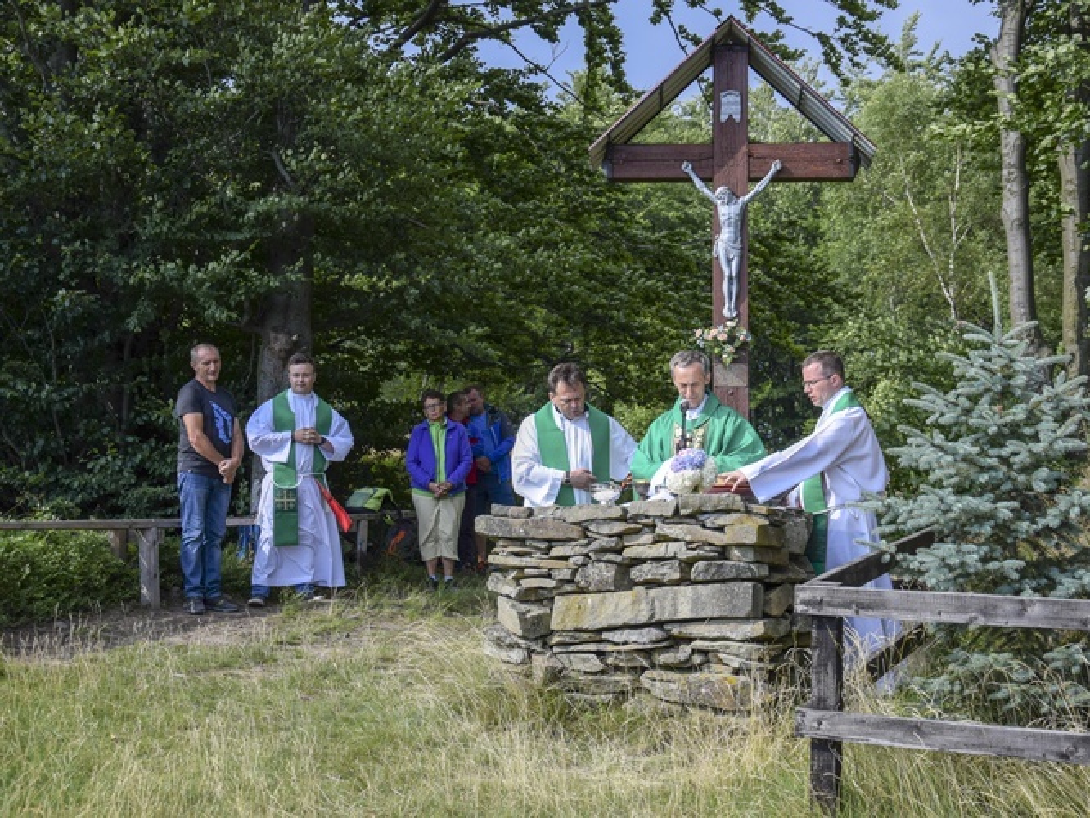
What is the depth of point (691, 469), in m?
6.54
